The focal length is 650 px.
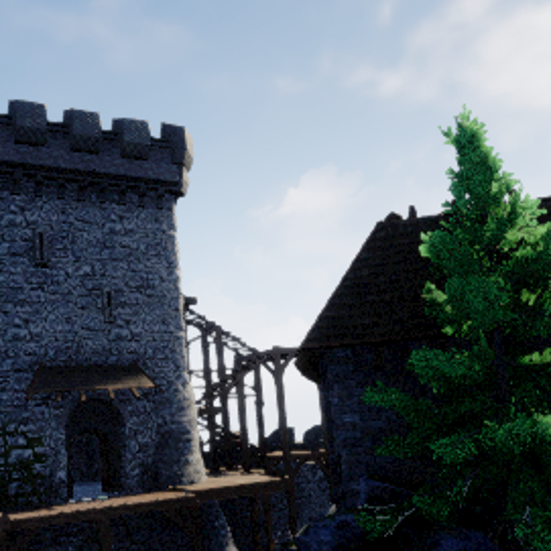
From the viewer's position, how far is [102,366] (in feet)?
90.1

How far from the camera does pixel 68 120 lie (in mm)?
28774

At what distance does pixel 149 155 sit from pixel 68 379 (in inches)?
445

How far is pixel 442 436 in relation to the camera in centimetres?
1201

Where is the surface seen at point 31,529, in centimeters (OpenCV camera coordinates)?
(-869, 910, 2154)

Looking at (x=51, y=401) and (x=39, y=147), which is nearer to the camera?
(x=51, y=401)

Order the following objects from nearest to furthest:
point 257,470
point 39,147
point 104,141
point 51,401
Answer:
point 51,401 → point 39,147 → point 104,141 → point 257,470

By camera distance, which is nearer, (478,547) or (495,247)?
(478,547)

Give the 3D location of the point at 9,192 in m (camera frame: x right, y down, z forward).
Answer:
(-11.51, -3.60, 26.73)

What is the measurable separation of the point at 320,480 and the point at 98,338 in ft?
55.9

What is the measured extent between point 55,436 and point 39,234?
28.5 feet

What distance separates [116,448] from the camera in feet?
91.8

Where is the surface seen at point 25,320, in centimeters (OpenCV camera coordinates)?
(-1054, 189, 2588)

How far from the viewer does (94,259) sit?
28496 mm

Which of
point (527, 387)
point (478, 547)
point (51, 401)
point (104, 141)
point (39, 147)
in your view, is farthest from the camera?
point (104, 141)

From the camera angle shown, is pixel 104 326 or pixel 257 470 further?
pixel 257 470

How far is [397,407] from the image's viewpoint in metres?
12.2

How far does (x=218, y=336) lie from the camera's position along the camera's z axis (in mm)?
36890

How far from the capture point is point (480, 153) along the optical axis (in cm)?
1318

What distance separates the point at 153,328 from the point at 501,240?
19657 millimetres

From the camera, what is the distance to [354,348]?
50.8ft

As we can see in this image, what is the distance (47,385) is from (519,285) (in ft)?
62.7

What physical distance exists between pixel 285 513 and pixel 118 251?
16.9 m
